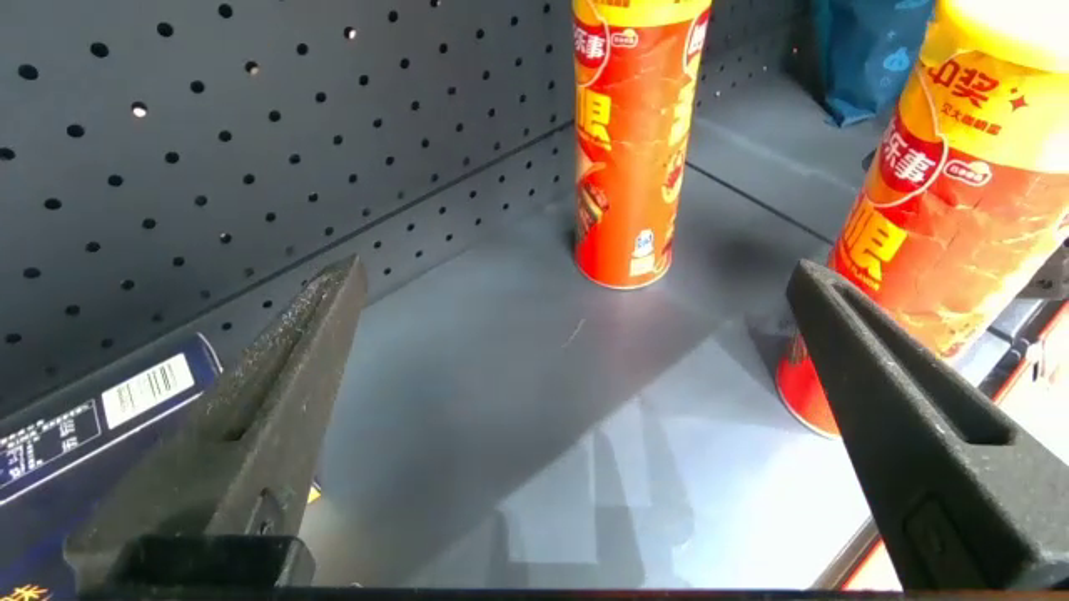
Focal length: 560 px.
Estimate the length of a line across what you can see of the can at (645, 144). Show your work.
Actual size ≈ 5.8 cm
Edges: (578, 144), (687, 144)
Size in pixels = 687 - 578 = 109 px
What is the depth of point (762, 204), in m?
0.411
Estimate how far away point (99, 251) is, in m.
0.251
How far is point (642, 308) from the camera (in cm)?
35.3
